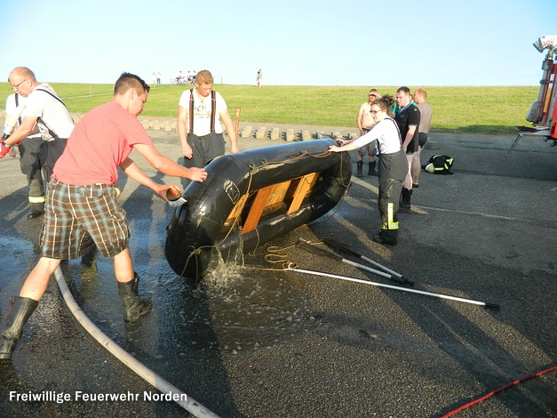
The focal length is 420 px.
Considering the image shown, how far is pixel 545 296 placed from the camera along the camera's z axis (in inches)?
161

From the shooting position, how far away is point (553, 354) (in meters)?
3.21

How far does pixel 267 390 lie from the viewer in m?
2.78

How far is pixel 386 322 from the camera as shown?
3625 millimetres

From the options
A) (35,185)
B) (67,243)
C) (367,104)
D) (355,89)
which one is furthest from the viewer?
(355,89)

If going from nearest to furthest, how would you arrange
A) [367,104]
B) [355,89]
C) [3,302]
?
1. [3,302]
2. [367,104]
3. [355,89]

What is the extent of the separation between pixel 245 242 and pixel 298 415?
2279mm

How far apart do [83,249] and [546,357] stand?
4606 mm

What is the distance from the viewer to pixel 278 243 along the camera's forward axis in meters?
5.47

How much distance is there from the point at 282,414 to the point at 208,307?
1467 millimetres

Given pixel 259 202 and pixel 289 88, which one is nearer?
pixel 259 202

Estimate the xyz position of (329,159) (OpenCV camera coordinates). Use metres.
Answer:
(0.64, -0.63, 5.39)

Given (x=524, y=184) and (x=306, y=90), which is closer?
(x=524, y=184)

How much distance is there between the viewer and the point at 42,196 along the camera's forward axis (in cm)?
634

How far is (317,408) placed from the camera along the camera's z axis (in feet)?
8.64

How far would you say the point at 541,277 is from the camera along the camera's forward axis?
4.48m

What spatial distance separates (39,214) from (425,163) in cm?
913

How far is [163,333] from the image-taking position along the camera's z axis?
3.41 meters

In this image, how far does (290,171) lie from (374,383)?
8.05 feet

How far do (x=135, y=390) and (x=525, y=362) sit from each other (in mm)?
2768

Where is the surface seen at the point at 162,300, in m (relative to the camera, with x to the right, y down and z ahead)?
(-1.09, 0.85, 3.96)

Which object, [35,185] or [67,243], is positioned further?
[35,185]

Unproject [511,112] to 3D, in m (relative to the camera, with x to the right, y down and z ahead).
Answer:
(12.02, -4.98, 21.89)
